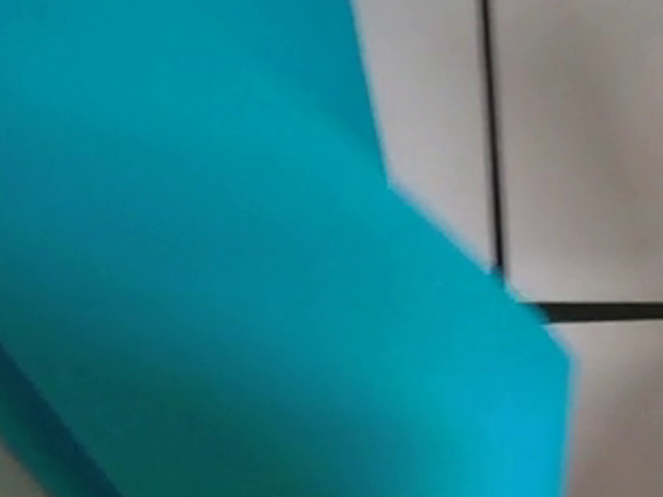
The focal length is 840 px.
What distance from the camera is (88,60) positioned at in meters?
0.094

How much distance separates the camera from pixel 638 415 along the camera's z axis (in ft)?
0.551

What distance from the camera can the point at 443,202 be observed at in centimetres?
13.5

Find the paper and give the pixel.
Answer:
[158,258]

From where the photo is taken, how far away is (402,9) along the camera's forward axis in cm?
13.4

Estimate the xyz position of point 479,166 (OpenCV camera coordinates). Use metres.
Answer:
(0.025, -0.014, 0.142)

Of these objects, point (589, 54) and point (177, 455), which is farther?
point (589, 54)

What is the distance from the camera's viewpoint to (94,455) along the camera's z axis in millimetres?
90

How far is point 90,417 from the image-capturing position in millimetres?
89

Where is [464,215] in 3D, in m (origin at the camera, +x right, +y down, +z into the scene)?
(0.022, -0.005, 0.138)

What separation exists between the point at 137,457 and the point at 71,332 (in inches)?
0.57

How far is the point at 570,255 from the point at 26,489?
0.350ft

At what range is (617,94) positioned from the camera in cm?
17.5

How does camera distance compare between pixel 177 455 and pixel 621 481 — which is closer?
pixel 177 455

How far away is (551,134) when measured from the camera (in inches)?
6.22

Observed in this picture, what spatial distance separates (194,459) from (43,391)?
0.056 feet

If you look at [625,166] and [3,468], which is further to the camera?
[625,166]
